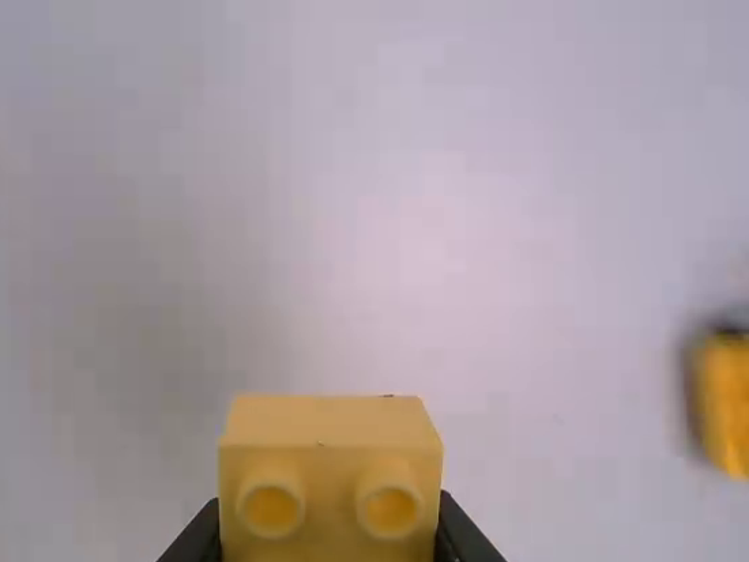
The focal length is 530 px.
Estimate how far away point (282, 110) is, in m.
0.176
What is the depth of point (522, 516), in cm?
21.3
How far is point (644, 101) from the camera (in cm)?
18.6
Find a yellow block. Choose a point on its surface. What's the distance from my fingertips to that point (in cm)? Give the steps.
Where the fingertips would meet: at (327, 524), depth ~ 9.5 cm
Yellow block: at (723, 354), depth ~ 19.3 cm
Ahead = object depth - fingertip depth = 19.3 - 9.5 = 9.8 cm
Right of the fingertips ~ 14.6 cm
Down from the fingertips ~ -2.6 cm
Distance = sqrt(ahead**2 + right**2 + down**2) = sqrt(9.8**2 + 14.6**2 + (-2.6)**2) = 17.8 cm
